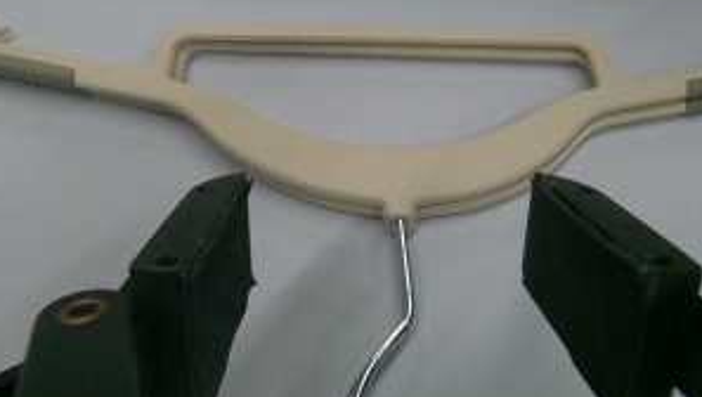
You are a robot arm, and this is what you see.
Q: What's the distance between the metal hook at x=391, y=348 and the surface at x=646, y=67?
A: The distance of the metal hook at x=391, y=348 from the surface at x=646, y=67 is about 5.6 inches.
Q: What's the distance between the surface at x=98, y=100 and the surface at x=412, y=218?
A: The distance of the surface at x=98, y=100 from the surface at x=412, y=218 is about 4.3 inches.
Q: What's the distance between the surface at x=507, y=237 and the surface at x=126, y=41?
A: The distance of the surface at x=507, y=237 from the surface at x=126, y=41 is about 5.8 inches.
Q: What's the distance between the surface at x=109, y=135 and the surface at x=291, y=308?
A: The distance of the surface at x=109, y=135 from the surface at x=291, y=308 is about 3.2 inches.
Q: Find the distance between the surface at x=98, y=100 and the camera.
A: By my estimate, the surface at x=98, y=100 is 6.5 inches from the camera.
Q: What's the z-distance of the surface at x=412, y=218 from the camera?
A: By my estimate, the surface at x=412, y=218 is 5.8 inches from the camera.
Q: what depth is the metal hook at x=391, y=348 at
A: The camera is separated from the metal hook at x=391, y=348 by 5.2 inches.
Q: Please report the distance between the lens and the surface at x=291, y=308.
A: The distance between the camera and the surface at x=291, y=308 comes out to 5.3 inches.
